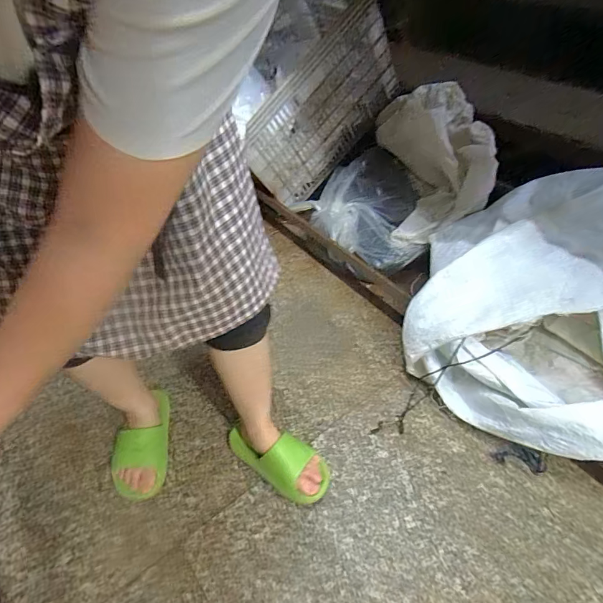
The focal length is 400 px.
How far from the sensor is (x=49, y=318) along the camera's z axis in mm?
304

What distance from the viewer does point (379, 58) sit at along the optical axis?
1416 millimetres

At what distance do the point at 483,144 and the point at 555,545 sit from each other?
1043mm

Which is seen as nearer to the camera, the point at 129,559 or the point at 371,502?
the point at 129,559

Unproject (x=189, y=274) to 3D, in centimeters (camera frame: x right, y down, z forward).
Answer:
(-14.3, -3.5, 50.8)

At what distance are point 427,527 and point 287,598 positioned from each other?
295 mm

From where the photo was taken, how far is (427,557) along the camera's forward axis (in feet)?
2.442

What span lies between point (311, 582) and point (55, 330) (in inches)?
26.18

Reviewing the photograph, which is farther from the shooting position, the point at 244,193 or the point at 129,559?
the point at 129,559

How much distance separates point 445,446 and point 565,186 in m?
0.793

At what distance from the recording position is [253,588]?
703 millimetres

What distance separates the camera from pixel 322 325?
1.171 m

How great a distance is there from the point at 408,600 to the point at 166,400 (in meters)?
0.636

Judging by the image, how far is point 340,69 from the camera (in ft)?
4.373

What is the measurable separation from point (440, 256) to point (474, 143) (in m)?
0.405

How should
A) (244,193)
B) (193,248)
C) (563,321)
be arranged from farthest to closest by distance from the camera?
(563,321) > (244,193) > (193,248)

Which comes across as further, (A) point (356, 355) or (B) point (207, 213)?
(A) point (356, 355)

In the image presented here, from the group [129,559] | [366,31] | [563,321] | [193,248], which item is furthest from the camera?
[366,31]

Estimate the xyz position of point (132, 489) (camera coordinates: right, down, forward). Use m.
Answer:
(-0.335, 0.374, 0.791)

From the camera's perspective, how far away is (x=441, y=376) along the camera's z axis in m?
0.936

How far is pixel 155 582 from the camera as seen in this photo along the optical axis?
703 millimetres

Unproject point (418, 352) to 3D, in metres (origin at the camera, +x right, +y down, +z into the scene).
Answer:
(0.271, 0.118, 0.924)

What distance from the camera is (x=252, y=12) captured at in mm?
189
